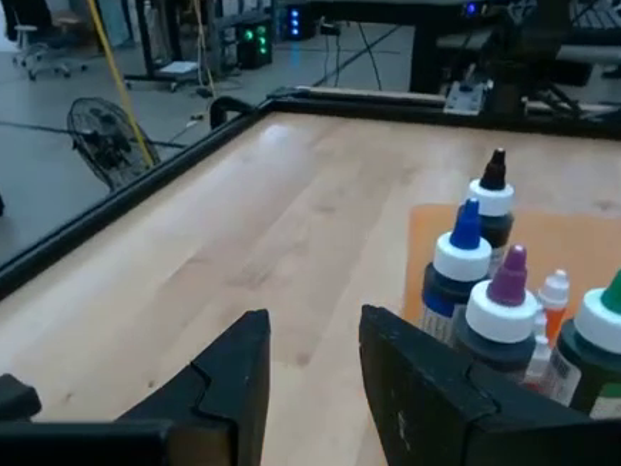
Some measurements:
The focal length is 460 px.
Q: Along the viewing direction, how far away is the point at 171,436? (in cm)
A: 3.6 cm.
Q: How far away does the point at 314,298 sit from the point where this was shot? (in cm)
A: 36.0 cm.
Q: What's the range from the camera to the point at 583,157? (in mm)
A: 608 mm.
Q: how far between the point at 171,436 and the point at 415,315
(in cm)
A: 32.1 cm.
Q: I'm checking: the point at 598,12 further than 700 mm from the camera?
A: Yes.
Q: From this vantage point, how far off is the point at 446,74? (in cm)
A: 109.6 cm.
